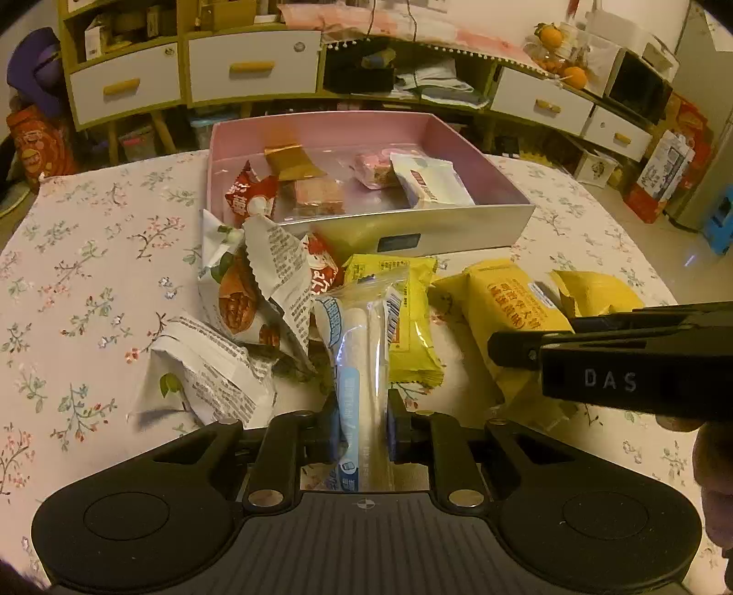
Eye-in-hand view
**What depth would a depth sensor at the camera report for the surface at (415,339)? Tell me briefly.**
Somewhere near 18.6cm.

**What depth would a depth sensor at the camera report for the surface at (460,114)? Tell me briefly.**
Somewhere near 100.0cm.

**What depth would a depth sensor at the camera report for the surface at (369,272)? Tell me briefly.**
Somewhere near 21.1cm.

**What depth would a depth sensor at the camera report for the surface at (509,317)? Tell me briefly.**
Somewhere near 17.6cm.

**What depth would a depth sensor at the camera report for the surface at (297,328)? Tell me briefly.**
Somewhere near 15.4cm.

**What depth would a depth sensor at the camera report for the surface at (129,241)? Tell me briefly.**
Somewhere near 23.6cm.

